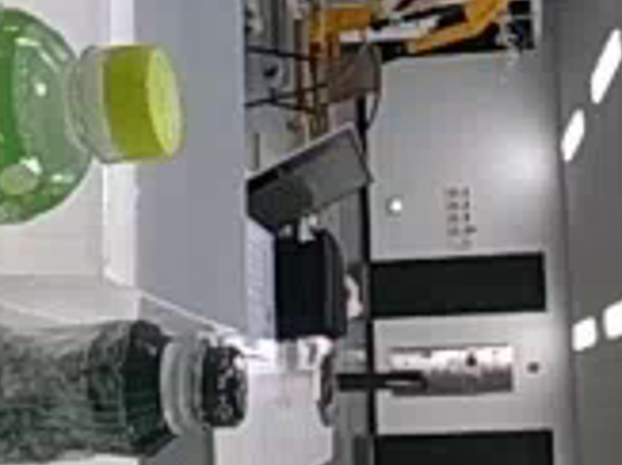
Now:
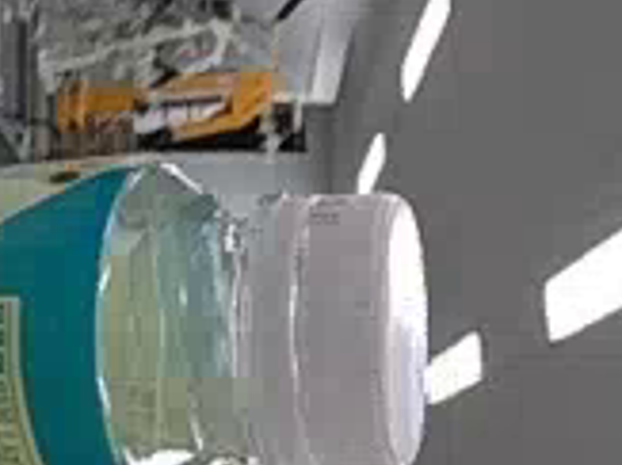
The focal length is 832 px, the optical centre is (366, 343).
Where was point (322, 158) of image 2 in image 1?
[548, 51]
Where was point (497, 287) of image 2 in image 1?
out of view
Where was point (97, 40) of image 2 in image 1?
out of view
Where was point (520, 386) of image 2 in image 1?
out of view
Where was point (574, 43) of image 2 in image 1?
out of view
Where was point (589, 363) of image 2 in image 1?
out of view
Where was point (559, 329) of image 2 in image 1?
out of view
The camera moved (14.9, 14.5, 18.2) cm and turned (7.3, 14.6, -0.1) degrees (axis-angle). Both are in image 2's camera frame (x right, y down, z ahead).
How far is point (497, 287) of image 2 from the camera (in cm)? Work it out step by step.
In image 1: out of view, so can't triangulate
Depth by eye ≈ 456.0 cm
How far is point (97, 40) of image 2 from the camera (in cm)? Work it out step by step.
In image 1: out of view, so can't triangulate
Depth by eye ≈ 509.3 cm
